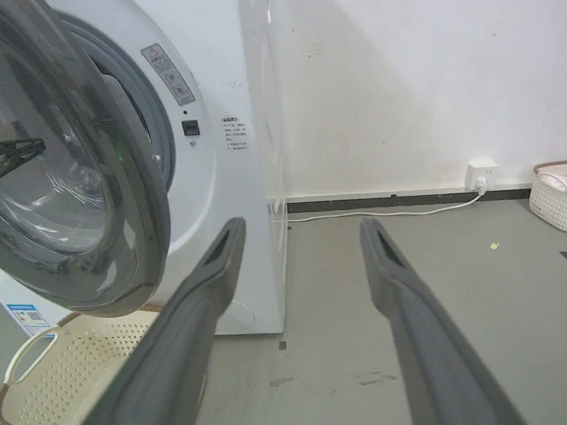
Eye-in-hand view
The distance separating the spot at (259, 362) and the white washing machine at (225, 176) is roughly 16.5 inches.
Of the spot at (259, 362) and the white washing machine at (225, 176), the one farther from the camera is the spot at (259, 362).
Between the spot at (212, 170) and the spot at (358, 301), the one more in the foreground is the spot at (212, 170).
